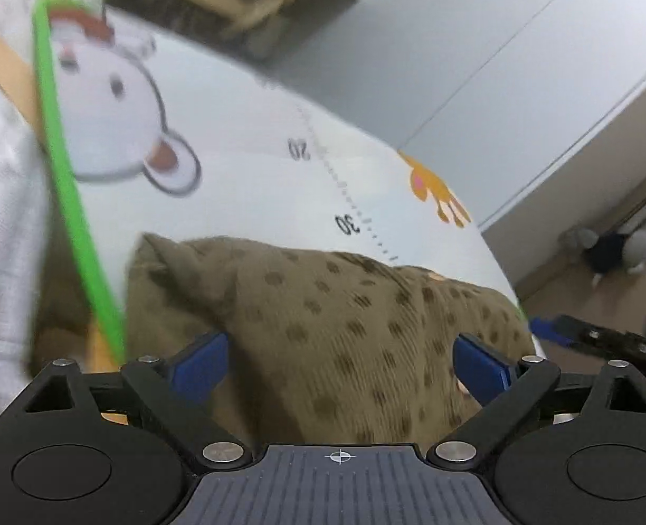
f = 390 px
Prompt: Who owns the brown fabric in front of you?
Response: I can't tell that from the photo.

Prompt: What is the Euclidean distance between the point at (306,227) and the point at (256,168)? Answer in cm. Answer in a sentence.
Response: As the crow flies, the point at (306,227) to the point at (256,168) is 6.8 cm.

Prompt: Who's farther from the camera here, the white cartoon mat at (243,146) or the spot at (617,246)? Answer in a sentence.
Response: Given the white cartoon mat at (243,146) and the spot at (617,246), the farther one from the lens is the spot at (617,246).

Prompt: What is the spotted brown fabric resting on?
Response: The spotted brown fabric is resting on a white mat with cartoon animals printed on it.

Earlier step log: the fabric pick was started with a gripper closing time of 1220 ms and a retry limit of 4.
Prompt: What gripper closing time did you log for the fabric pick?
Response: 1220 ms

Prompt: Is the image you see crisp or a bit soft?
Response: It's a bit soft and blurry.

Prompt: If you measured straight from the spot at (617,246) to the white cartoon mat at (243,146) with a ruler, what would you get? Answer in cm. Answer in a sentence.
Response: The direct distance between the spot at (617,246) and the white cartoon mat at (243,146) works out to 120.4 cm.

